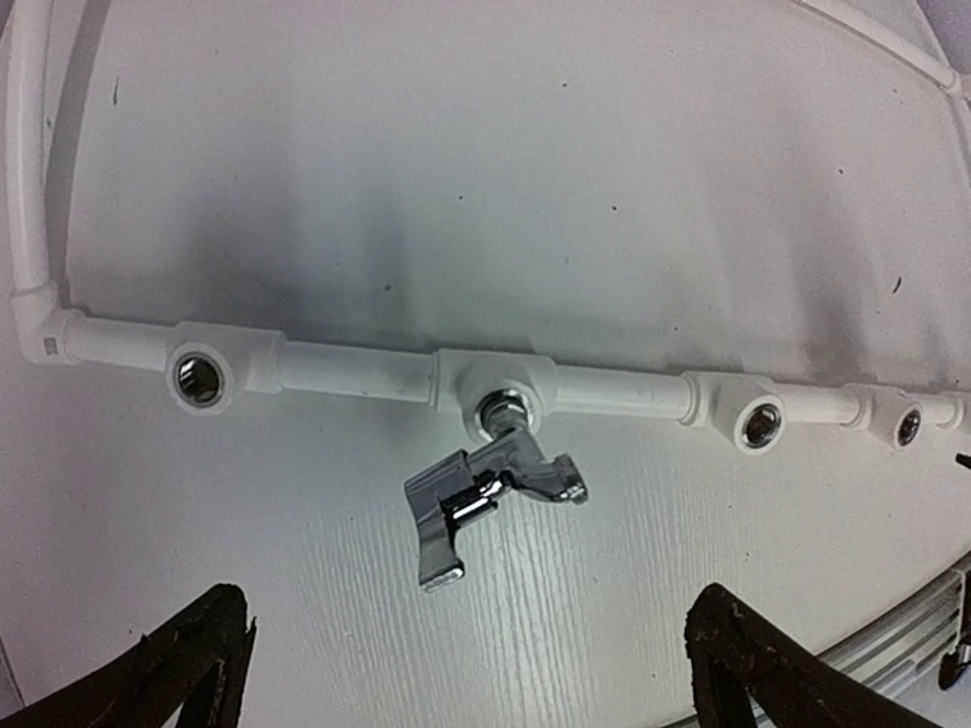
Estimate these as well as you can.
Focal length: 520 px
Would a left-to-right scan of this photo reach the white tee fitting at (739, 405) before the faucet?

no

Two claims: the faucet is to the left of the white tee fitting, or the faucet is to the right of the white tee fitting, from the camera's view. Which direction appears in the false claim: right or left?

right

